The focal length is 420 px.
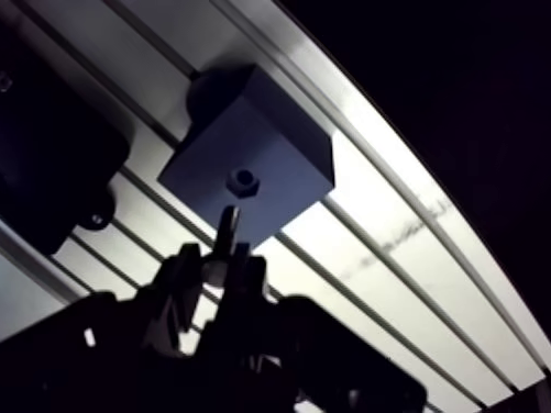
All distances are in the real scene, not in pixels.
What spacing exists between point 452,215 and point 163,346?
0.871 ft

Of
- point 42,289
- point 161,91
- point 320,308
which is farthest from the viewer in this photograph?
point 42,289

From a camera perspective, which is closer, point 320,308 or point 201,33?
point 320,308

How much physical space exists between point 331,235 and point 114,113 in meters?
0.20

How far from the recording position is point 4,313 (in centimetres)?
43.2

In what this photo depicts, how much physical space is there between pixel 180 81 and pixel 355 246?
0.621 feet

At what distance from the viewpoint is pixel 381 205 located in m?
0.32

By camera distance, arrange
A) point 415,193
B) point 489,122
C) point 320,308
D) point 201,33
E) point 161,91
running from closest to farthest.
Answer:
point 320,308 < point 201,33 < point 161,91 < point 415,193 < point 489,122

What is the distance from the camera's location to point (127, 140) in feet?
1.01

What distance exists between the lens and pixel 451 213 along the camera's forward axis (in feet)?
1.04

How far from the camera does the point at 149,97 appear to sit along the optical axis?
0.29 meters

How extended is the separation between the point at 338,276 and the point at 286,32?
207 millimetres

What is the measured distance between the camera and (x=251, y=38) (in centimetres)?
26.3

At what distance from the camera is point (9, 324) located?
445 millimetres

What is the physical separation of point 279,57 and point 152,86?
0.303 feet

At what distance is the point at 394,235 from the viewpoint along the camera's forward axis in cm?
33.4

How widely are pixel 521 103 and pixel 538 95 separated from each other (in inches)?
2.51

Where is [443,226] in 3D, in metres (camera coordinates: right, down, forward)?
(0.137, 0.016, 0.325)

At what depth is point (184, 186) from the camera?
0.24m

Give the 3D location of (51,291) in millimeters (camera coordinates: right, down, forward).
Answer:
(-239, 89, 396)

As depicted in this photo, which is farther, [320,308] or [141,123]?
[141,123]

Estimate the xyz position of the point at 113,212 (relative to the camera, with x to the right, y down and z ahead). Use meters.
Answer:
(-0.138, 0.005, 0.341)

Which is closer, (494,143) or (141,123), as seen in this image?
(141,123)
